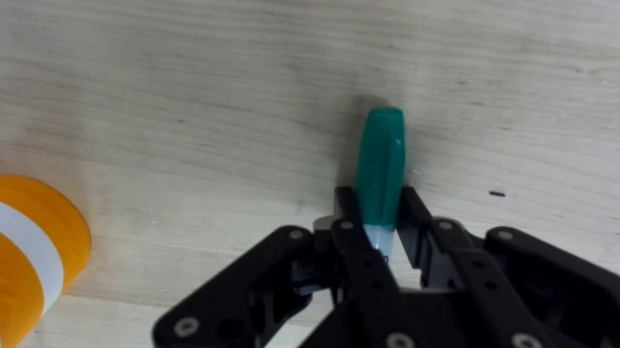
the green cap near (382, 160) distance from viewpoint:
14.8 centimetres.
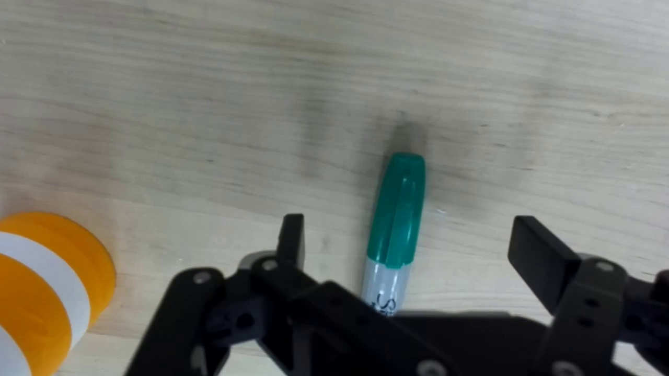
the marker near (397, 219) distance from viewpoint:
16.5 centimetres.
